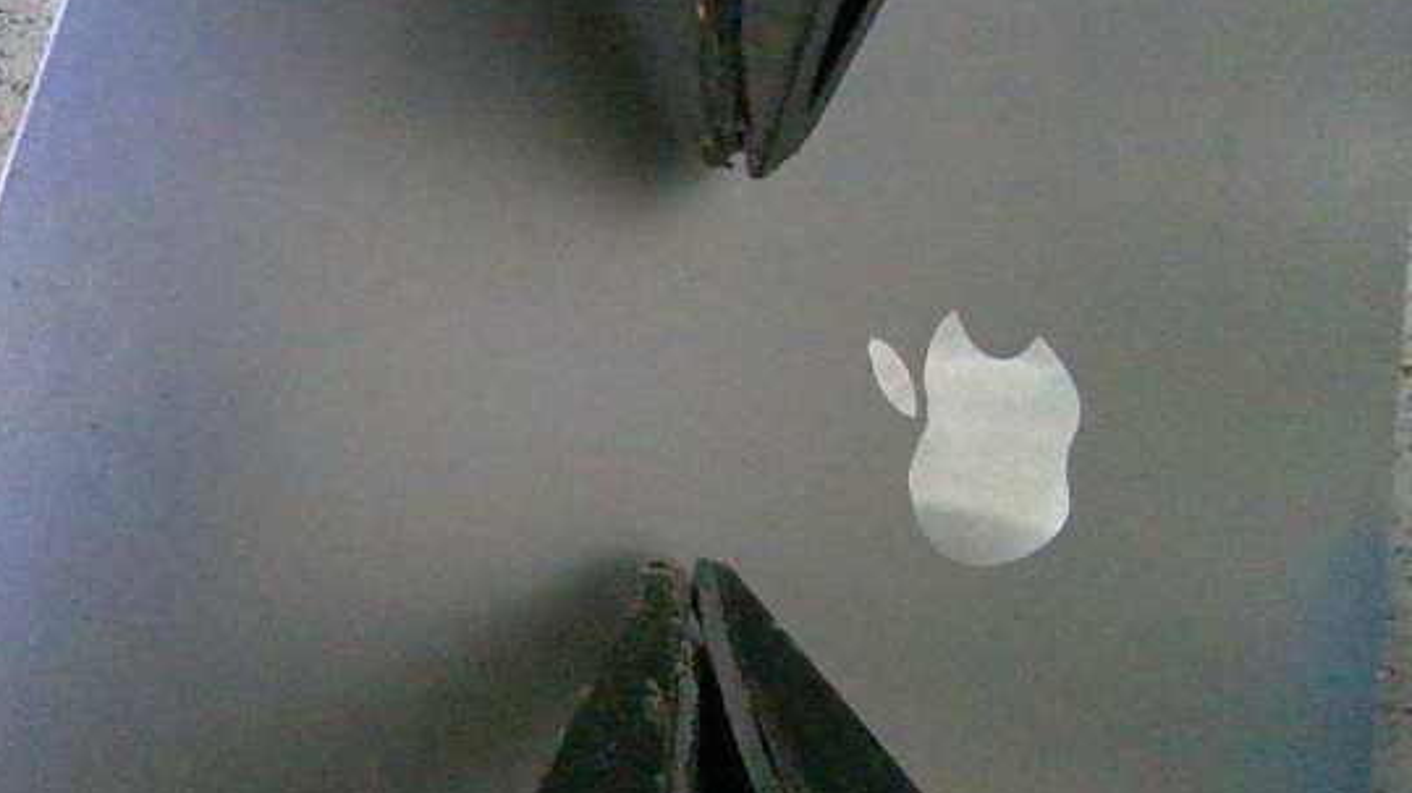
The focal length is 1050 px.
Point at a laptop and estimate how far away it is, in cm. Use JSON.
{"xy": [373, 333], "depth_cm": 9.5}
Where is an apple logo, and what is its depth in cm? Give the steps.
Position in the image: (1002, 420)
Endpoints: (979, 563), (1008, 360)
Apparent span = sqrt((1008 - 979)**2 + (563 - 360)**2) = 205 px
Real span ~ 2.7 cm
Depth = focal length * real span / apparent span = 1050 * 2.7 / 205 = 13.8 cm
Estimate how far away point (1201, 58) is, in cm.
17.8
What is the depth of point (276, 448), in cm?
9.0
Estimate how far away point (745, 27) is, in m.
0.088
